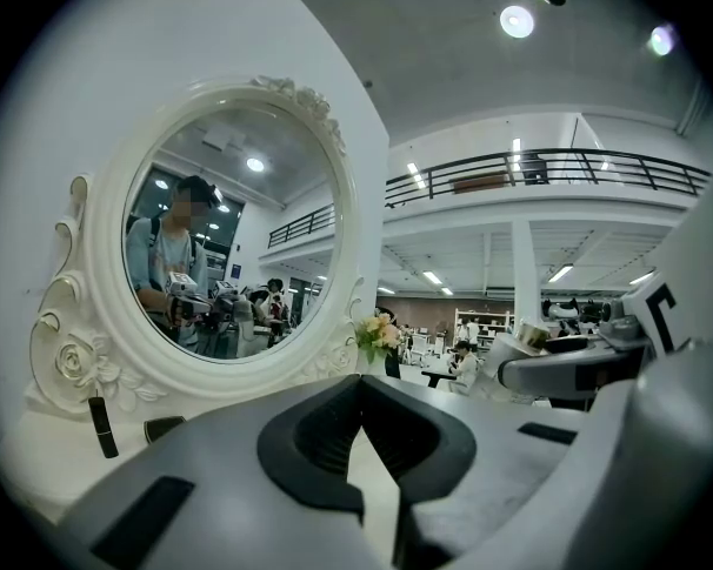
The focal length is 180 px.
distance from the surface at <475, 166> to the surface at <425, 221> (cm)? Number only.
145
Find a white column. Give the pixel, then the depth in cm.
<525, 276>, 156 centimetres
